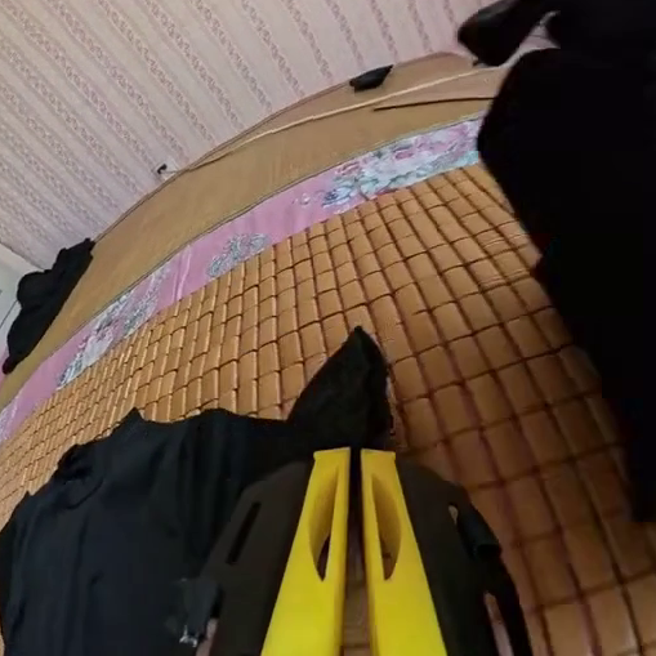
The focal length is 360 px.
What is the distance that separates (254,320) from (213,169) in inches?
32.00

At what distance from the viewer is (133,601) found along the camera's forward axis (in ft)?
0.707

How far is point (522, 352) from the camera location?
22.4 centimetres

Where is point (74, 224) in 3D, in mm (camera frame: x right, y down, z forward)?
(-1049, -509, 1352)

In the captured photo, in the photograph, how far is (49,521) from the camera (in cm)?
33.8

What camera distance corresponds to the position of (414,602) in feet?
0.177

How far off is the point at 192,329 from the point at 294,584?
16.31 inches

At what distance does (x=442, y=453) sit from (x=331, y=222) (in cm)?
33.6

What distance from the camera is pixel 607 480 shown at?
0.479 feet

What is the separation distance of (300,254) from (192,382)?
0.189m

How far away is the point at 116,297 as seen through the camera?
0.711 m

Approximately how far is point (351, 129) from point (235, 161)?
0.359 meters

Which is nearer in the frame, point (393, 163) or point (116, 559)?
point (116, 559)

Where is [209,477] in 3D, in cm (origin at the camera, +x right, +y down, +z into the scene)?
(-9.7, 11.2, 26.1)

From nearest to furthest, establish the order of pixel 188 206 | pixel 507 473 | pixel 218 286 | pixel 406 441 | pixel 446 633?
1. pixel 446 633
2. pixel 507 473
3. pixel 406 441
4. pixel 218 286
5. pixel 188 206

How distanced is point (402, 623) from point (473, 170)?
47.8 cm

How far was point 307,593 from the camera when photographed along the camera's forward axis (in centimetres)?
5.8

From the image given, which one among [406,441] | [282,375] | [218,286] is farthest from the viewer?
[218,286]

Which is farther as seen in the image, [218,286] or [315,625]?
[218,286]

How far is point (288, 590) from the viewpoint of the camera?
0.058 meters

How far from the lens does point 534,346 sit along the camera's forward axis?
0.223m

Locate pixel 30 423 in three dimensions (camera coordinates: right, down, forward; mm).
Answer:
(-619, 139, 594)
